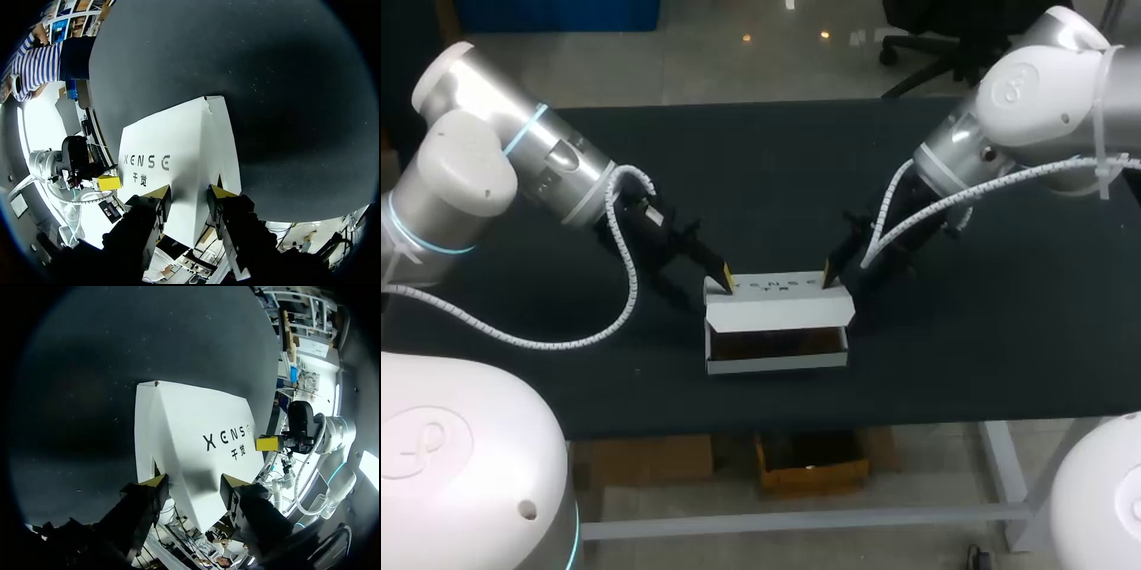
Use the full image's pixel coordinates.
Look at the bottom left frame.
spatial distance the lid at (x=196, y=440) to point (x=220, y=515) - 9.0 cm
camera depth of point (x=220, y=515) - 11.4 cm
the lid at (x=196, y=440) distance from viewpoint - 11.1 cm
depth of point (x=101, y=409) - 10.3 cm
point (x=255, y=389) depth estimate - 35.5 cm
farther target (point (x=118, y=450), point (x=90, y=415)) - Point (x=118, y=450)
